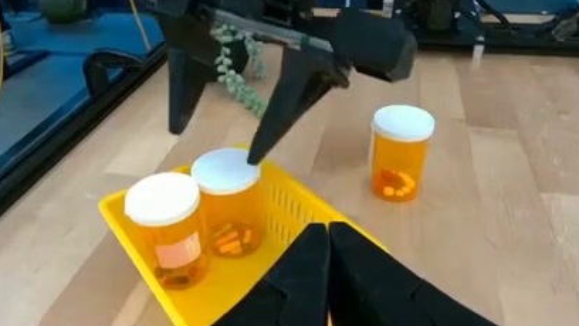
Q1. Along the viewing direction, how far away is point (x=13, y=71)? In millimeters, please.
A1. about 2797 millimeters

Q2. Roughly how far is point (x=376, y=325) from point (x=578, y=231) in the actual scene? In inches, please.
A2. about 13.4 inches

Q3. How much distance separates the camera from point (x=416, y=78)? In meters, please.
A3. about 0.564 meters

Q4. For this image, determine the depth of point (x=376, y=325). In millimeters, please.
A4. about 66 millimeters

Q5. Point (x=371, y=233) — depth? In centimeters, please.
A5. about 34.3 centimeters

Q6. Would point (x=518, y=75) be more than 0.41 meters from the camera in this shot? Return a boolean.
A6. true

